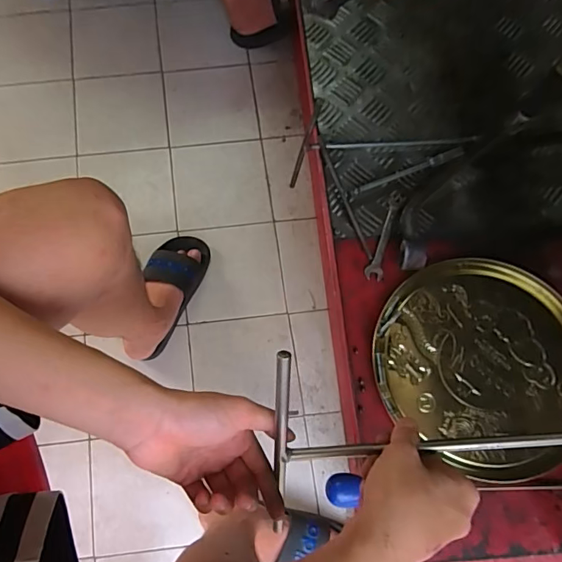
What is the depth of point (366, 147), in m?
0.62
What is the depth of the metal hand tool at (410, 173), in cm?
61.7
